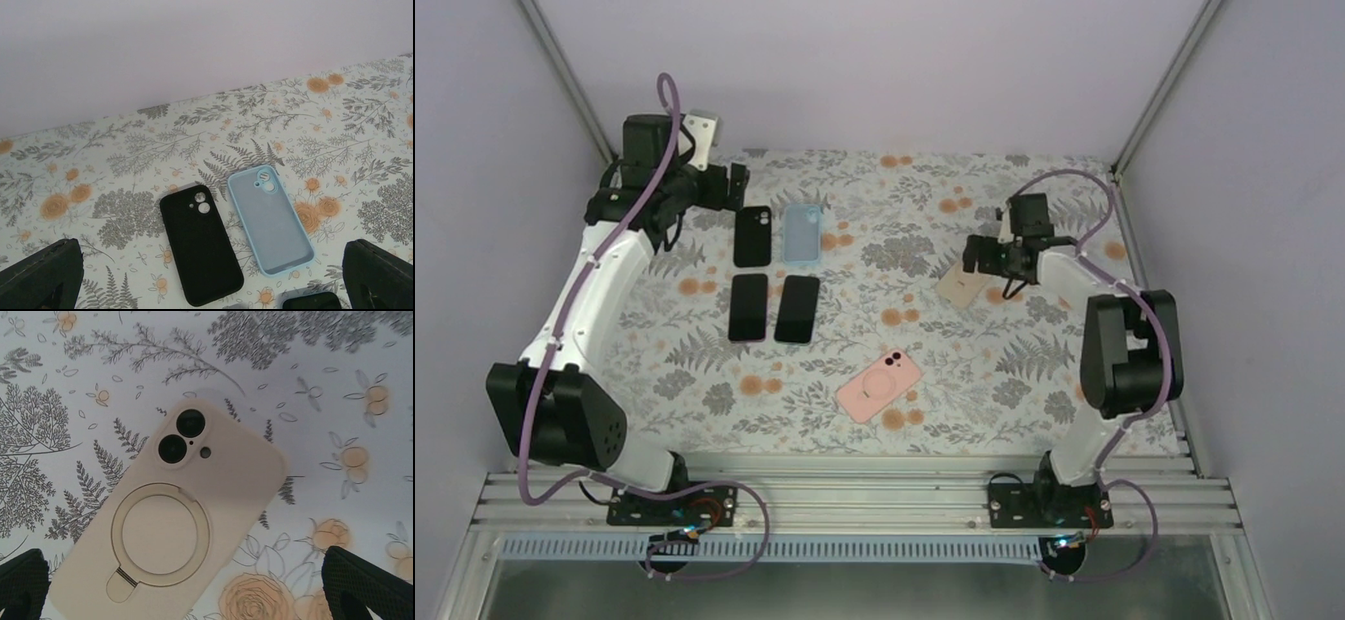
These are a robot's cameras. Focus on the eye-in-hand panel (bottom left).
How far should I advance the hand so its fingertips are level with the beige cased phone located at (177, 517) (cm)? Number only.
5.6
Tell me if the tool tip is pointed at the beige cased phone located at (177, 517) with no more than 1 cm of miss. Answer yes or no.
No
